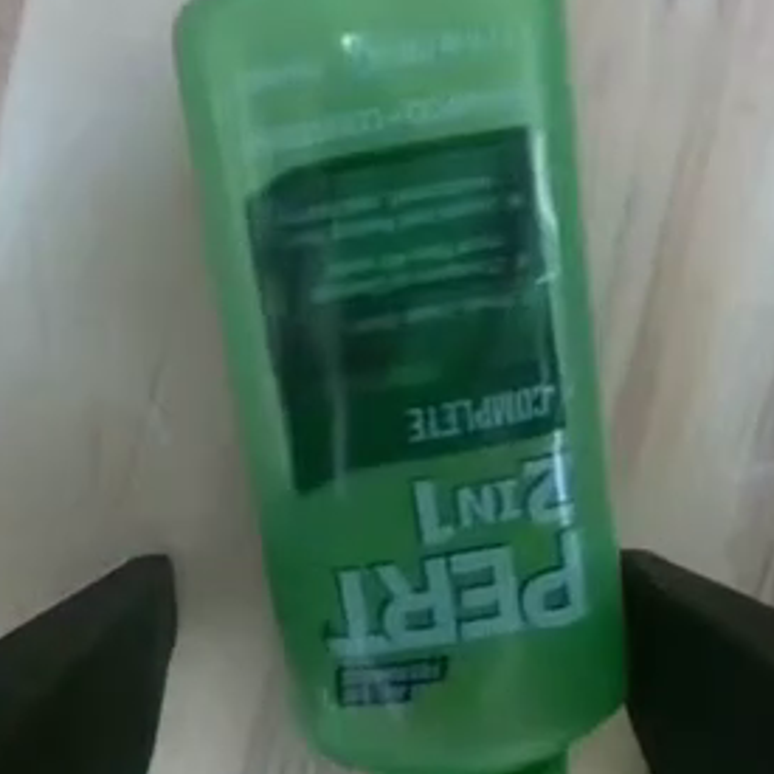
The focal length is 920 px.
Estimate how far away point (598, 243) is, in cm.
11.3
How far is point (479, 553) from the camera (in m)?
0.087
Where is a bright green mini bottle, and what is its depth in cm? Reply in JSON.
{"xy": [372, 63], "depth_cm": 8.0}
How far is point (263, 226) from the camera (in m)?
0.083
